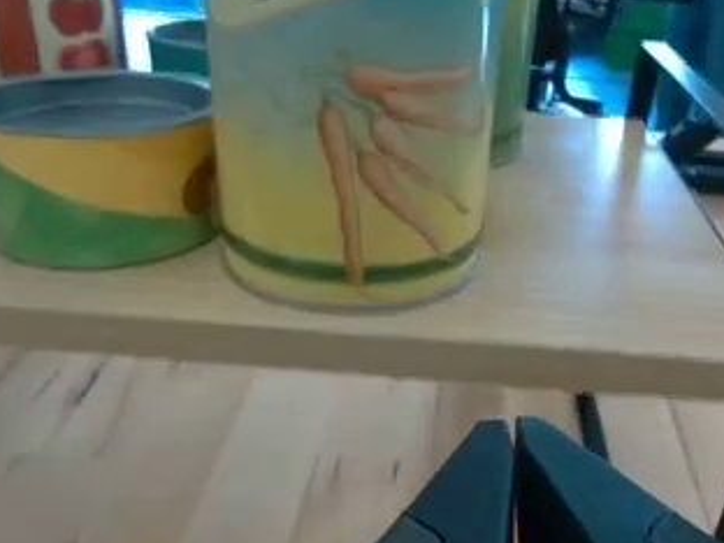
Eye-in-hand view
Is pixel x=574, y=309 more remote from the camera than pixel x=77, y=476?
=> no
How far is pixel x=604, y=210 from me, looking through this camera? Give it in inches.
=> 9
Which is at less depth: pixel x=365, y=205 or pixel x=365, y=502?
=> pixel x=365, y=205
At what distance from the camera does pixel x=254, y=430 appear? Give it in inches.
=> 14
Need depth of pixel x=189, y=418 from the camera. Give it in inches.
=> 14
Can you measure pixel x=254, y=430 to pixel x=365, y=205? Give it in inches.
=> 9
